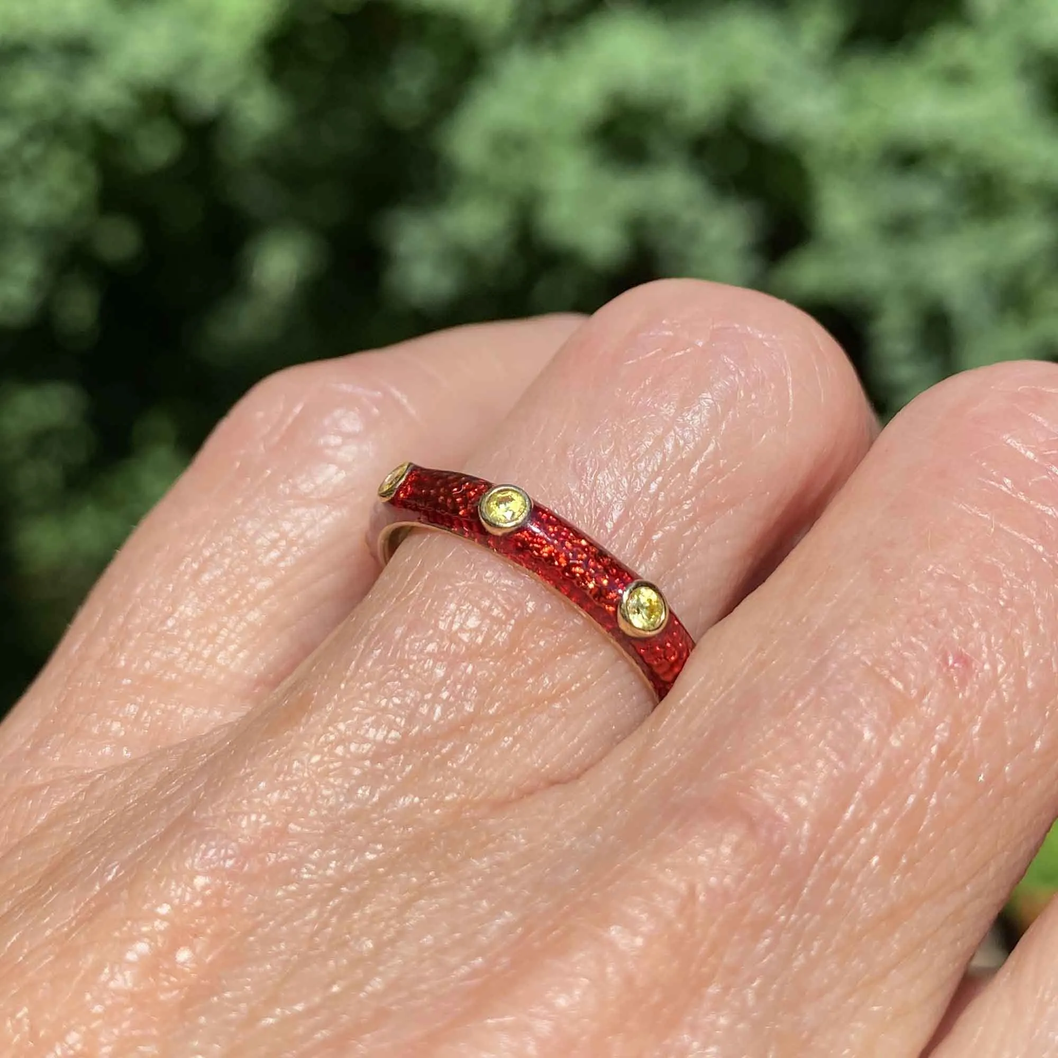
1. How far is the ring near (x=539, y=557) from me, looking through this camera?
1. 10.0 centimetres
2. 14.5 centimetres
1
